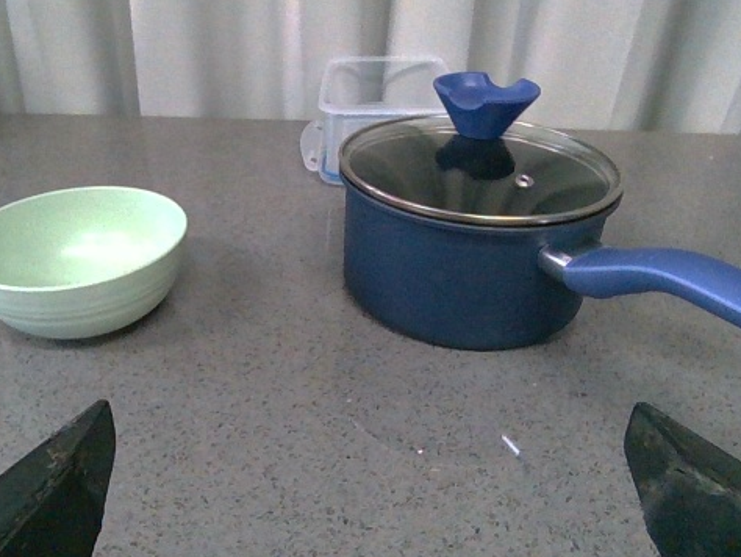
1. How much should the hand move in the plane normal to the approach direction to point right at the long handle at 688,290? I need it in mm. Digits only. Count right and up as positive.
[155, -68]
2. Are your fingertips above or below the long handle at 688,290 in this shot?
below
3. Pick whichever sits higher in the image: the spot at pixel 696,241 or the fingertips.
the spot at pixel 696,241
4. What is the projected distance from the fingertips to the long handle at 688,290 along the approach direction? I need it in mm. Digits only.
152
